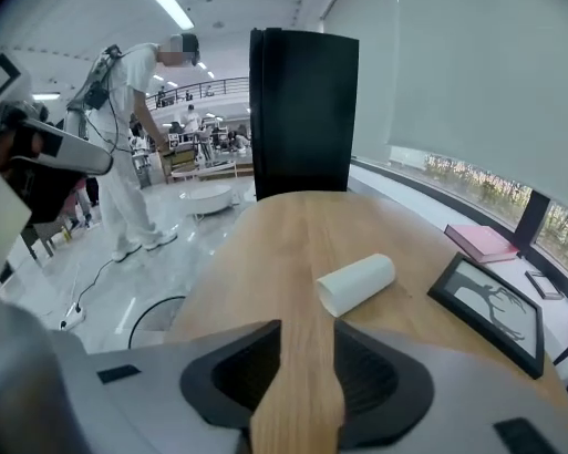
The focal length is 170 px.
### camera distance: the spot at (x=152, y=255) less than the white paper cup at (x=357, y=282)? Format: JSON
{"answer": false}

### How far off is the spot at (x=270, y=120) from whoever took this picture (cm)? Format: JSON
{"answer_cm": 56.8}

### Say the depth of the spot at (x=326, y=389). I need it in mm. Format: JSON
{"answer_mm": 101}

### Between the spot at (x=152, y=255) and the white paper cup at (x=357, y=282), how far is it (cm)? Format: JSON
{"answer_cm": 139.6}

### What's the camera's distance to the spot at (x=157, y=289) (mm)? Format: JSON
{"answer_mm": 795}

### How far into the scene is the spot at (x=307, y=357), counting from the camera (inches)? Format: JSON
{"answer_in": 5.1}

